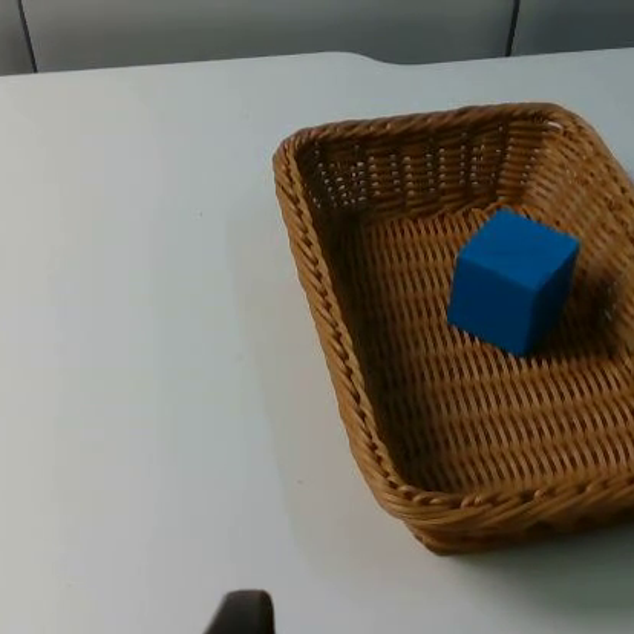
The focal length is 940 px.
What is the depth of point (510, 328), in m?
0.512
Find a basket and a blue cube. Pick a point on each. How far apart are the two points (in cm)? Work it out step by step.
Basket: at (328, 323), depth: about 46.7 cm
Blue cube: at (510, 281), depth: about 49.0 cm
Offset in the image plane: about 9.8 cm
Depth offset = 49.0 - 46.7 = 2.3 cm
Distance = sqrt(offset in the image plane^2 + depth offset^2) = sqrt(9.8^2 + 2.3^2) = 10.1 cm
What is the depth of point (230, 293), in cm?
58.0
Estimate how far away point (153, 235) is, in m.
0.617
